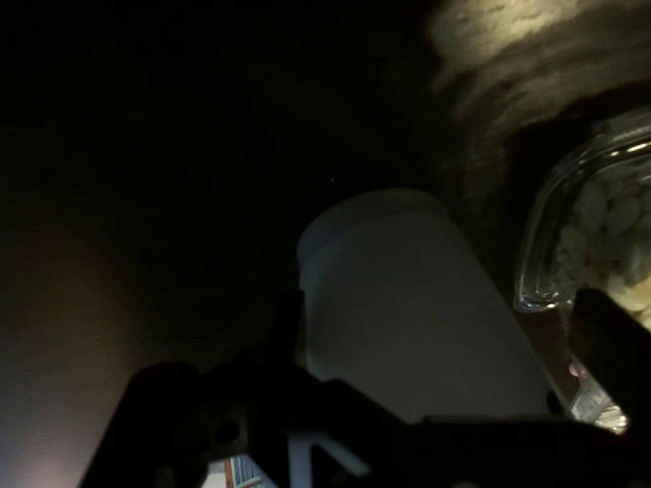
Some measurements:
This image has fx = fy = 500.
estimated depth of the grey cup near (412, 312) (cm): 13.7
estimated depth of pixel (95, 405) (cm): 26.1
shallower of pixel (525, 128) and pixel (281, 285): pixel (525, 128)
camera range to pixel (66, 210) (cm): 15.0
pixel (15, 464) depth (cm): 30.3
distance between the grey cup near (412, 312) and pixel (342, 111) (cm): 6.0
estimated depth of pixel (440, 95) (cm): 14.3
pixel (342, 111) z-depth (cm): 14.1
